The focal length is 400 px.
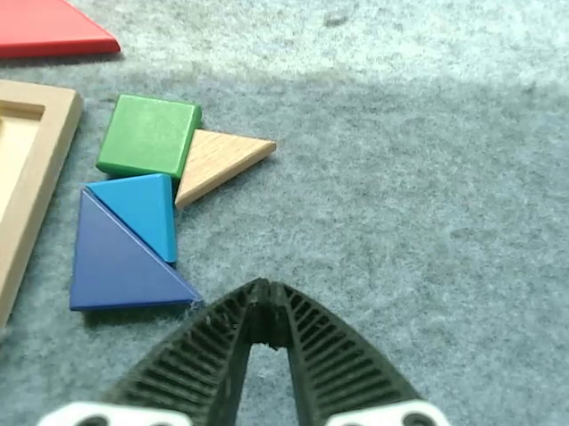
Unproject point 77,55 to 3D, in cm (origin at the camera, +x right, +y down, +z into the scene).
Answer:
(-9.6, -7.3, 19.0)

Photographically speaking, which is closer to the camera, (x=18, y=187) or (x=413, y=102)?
(x=18, y=187)

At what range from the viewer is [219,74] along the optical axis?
0.623 ft

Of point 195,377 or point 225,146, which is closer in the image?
point 195,377

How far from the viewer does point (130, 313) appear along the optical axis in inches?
6.09

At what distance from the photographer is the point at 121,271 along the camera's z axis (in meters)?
0.149

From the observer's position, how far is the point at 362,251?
0.544ft

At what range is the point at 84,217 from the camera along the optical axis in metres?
0.156

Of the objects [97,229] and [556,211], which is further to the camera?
[556,211]

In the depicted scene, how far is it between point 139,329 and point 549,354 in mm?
159

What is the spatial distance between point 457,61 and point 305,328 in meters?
0.162

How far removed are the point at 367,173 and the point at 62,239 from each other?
128 millimetres

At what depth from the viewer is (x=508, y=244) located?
16.9 cm

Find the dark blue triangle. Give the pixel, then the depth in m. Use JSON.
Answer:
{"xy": [121, 271], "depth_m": 0.149}

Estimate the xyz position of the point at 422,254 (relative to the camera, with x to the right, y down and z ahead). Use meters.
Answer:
(0.058, 0.017, 0.166)

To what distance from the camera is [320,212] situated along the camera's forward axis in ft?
0.559

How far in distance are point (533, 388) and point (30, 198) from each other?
0.206 meters

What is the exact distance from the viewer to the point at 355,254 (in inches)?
6.50
